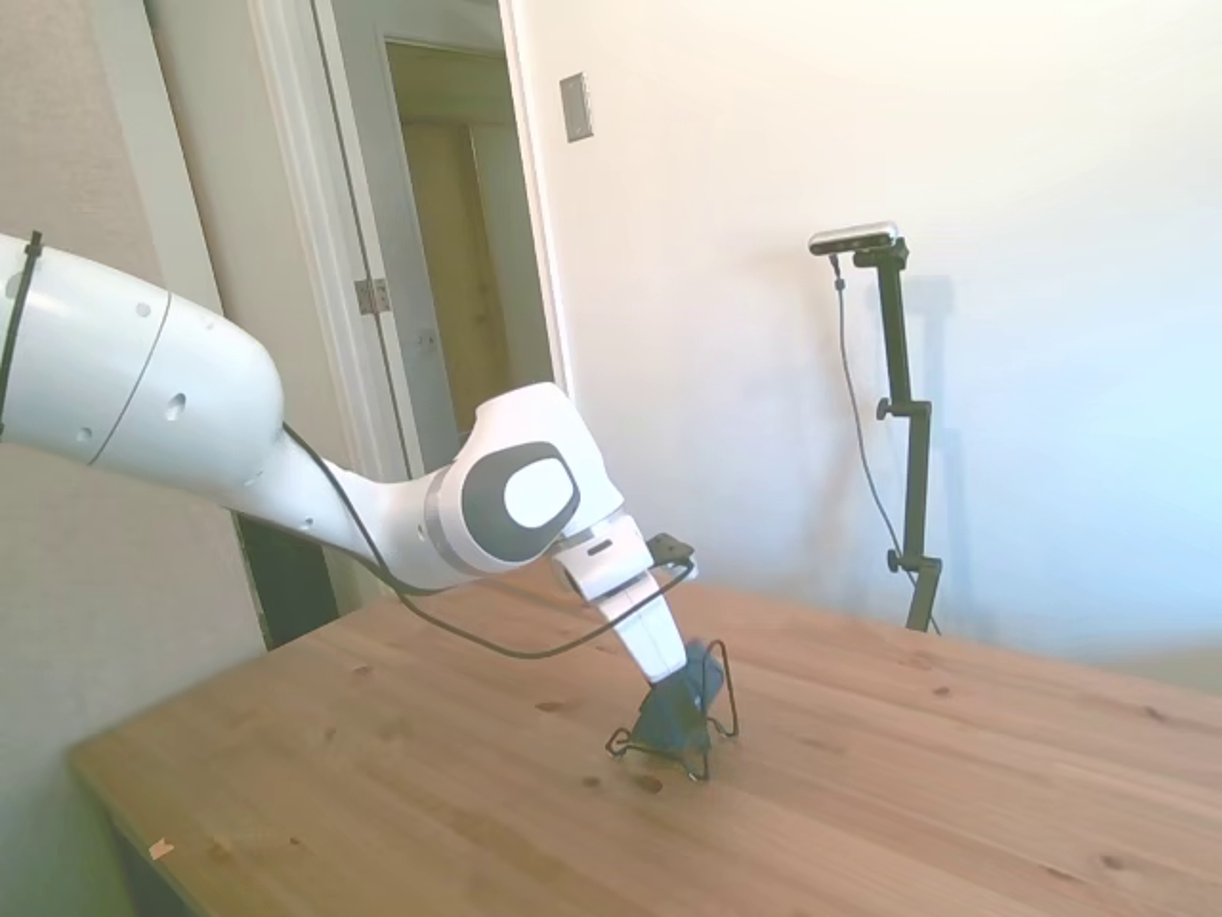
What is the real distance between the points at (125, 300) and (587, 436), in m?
0.35
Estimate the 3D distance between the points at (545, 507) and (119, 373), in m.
0.28
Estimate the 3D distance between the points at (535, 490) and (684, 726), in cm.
24.7
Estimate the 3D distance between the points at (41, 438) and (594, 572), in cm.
36.0
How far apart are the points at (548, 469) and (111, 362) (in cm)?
29.1
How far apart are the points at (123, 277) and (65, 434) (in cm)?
9.0
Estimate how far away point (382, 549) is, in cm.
60.6
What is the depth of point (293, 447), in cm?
55.6
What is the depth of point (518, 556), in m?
0.56
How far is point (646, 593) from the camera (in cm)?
58.5
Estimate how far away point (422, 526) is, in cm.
57.4
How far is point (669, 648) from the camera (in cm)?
58.2
